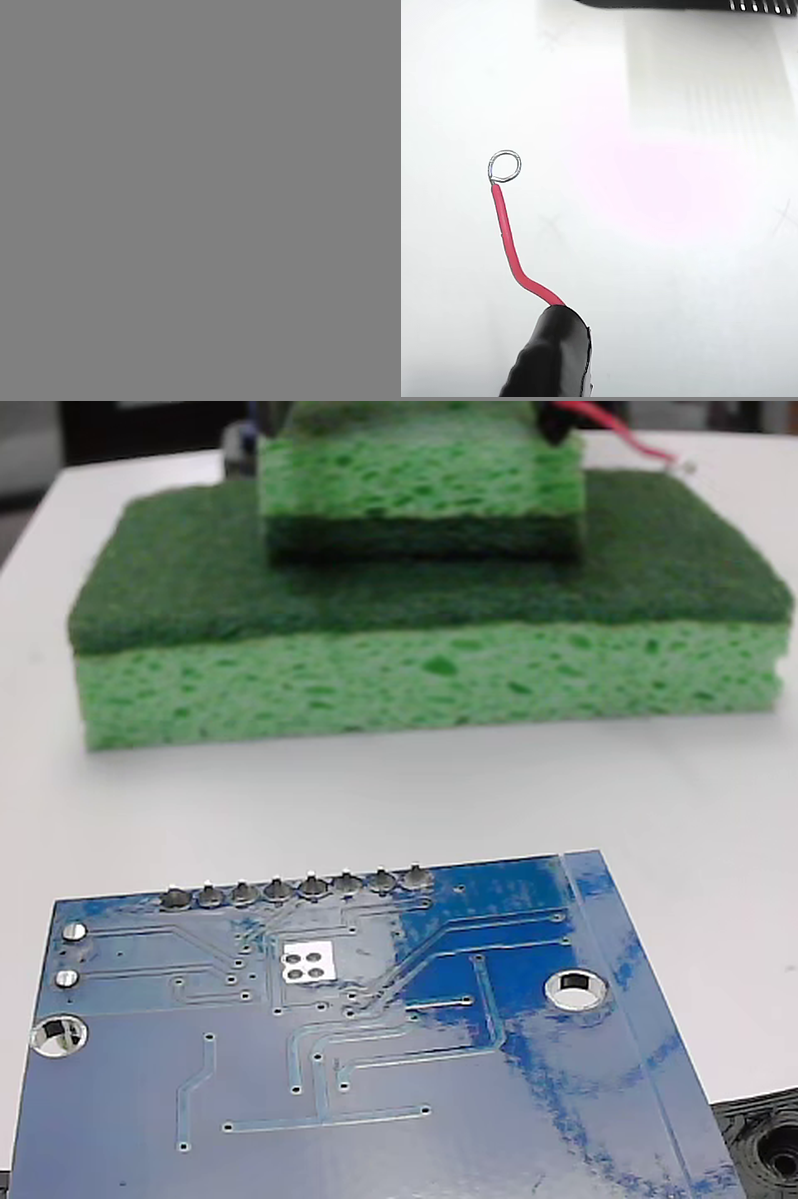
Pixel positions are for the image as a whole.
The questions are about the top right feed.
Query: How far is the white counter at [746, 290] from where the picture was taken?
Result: 24.7 centimetres from the camera.
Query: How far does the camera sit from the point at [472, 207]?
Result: I'd say 26.9 centimetres.
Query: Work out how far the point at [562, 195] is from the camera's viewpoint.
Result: Maybe 27.0 centimetres.
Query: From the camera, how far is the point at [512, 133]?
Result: That's 28.6 centimetres.
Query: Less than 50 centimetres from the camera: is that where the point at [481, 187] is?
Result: Yes
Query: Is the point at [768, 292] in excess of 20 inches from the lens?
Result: No
